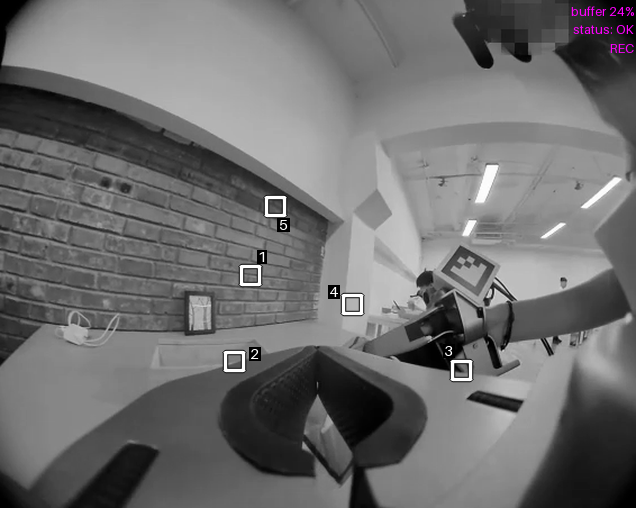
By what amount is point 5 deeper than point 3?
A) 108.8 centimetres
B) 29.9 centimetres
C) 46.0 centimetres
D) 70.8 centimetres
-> D
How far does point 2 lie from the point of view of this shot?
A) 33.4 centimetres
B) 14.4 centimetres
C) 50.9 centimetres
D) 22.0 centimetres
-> A
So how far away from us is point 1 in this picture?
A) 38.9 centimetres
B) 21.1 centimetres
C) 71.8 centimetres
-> C
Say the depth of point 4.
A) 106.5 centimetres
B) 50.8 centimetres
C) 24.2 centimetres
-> A
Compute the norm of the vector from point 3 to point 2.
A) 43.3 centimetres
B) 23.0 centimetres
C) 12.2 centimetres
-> A
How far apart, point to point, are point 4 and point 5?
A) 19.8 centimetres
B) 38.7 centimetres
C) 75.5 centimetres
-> C
